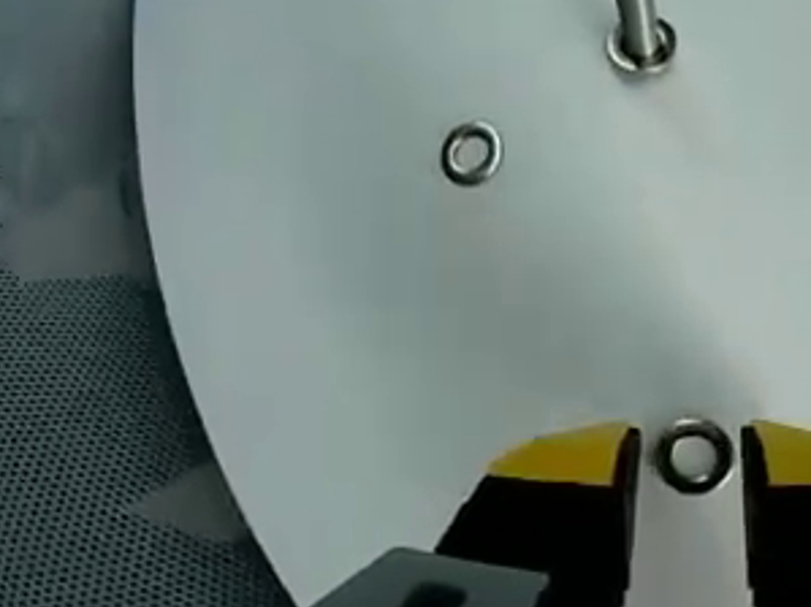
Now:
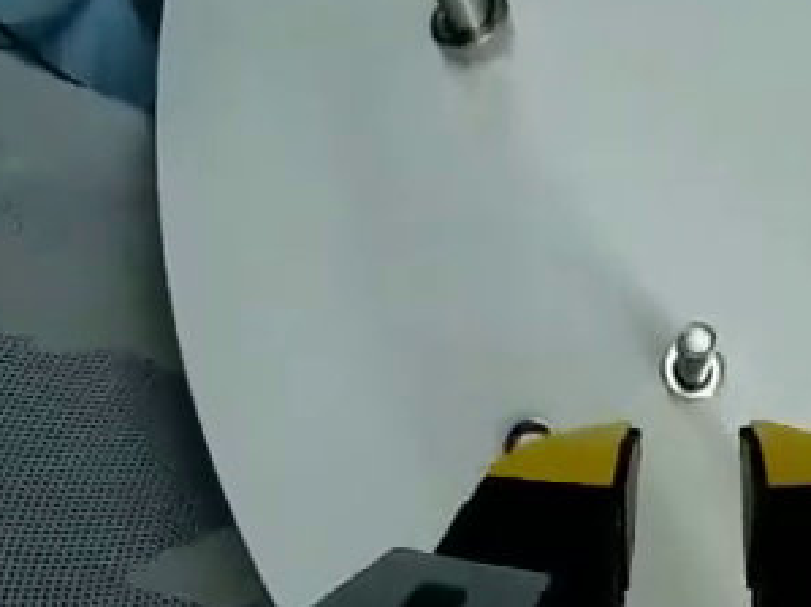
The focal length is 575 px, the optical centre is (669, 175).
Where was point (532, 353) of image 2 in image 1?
[484, 69]
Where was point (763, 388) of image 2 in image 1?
[737, 84]
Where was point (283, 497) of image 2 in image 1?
[218, 280]
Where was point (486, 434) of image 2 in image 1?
[430, 159]
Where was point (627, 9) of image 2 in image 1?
out of view
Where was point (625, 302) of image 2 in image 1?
[583, 10]
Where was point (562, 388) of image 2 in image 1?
[514, 98]
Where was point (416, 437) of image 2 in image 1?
[356, 176]
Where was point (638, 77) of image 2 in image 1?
out of view
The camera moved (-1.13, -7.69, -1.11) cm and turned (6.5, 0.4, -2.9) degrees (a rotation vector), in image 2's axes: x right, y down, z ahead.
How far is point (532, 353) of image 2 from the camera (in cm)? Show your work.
In image 1: (484, 69)
Lens distortion: too large to triangulate
Depth by eye ~ 18.4 cm
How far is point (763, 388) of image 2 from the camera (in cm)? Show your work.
In image 1: (737, 84)
Lens distortion: too large to triangulate
Depth by eye ~ 17.8 cm
